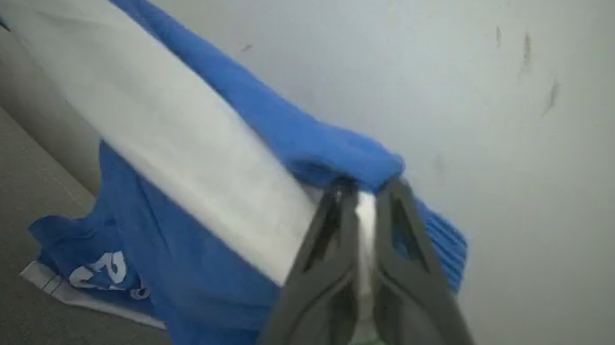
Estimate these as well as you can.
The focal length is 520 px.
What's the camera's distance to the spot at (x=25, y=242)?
34.7cm
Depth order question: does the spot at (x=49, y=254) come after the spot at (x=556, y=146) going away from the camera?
yep
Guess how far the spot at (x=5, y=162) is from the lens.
39.9cm
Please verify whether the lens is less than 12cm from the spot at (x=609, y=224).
nope
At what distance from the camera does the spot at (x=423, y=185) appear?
24.5cm
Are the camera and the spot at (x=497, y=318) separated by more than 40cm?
nope
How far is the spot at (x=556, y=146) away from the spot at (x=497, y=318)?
10.2cm
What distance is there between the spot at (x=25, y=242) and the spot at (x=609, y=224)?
32.8cm
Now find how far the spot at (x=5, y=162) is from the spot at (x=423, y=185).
31.1cm
